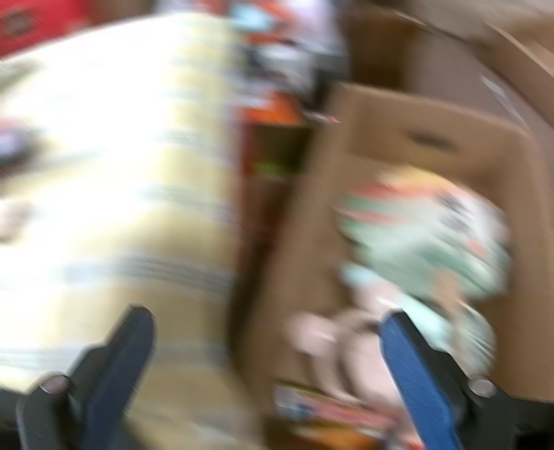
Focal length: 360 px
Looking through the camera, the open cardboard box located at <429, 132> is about 40.6 cm away.
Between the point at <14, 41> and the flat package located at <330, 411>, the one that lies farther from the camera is the point at <14, 41>.
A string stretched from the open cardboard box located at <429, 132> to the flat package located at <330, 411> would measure 33.6 cm.
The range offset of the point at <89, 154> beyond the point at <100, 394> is 15.2 cm.
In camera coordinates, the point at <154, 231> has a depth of 18.4 cm.
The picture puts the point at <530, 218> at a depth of 31.2 cm.
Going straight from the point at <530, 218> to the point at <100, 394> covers 39.6 cm.
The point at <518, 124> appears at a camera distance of 48.2 cm.
